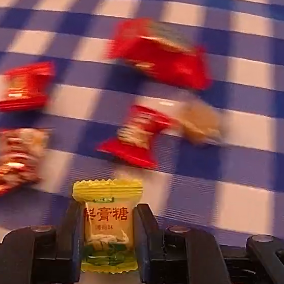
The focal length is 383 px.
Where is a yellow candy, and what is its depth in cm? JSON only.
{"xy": [107, 227], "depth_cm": 13.3}
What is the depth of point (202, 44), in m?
0.273
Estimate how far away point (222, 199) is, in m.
0.188
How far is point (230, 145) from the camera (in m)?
0.212
